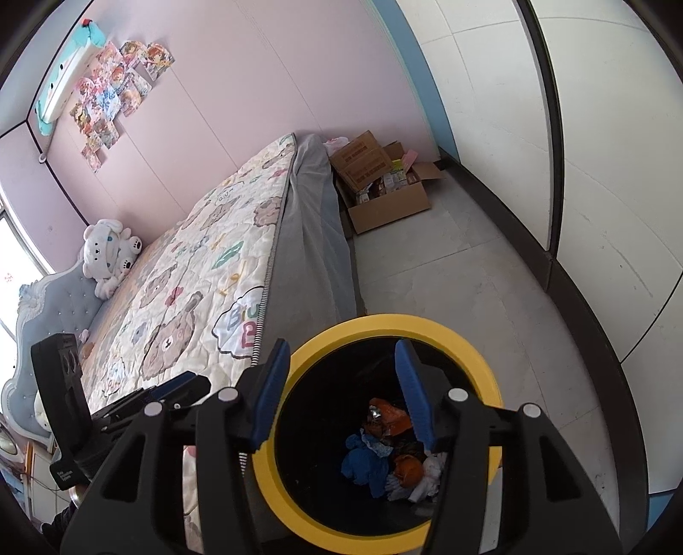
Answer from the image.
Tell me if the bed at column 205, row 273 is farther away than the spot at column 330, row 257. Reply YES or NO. NO
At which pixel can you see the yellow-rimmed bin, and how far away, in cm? column 337, row 458, 35 cm
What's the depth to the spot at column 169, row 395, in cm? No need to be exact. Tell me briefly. The distance from the camera to the spot at column 169, row 395 is 16 cm.
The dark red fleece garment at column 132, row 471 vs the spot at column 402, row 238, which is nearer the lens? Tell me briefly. I can't answer that: there isn't a dark red fleece garment in the photo.
